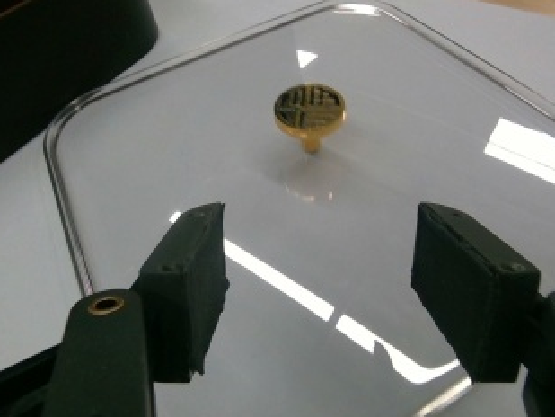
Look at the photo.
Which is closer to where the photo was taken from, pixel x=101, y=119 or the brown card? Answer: Not in frame.
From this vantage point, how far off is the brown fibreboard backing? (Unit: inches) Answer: No brown fibreboard backing in this image.
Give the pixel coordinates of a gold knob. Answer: x=309, y=108
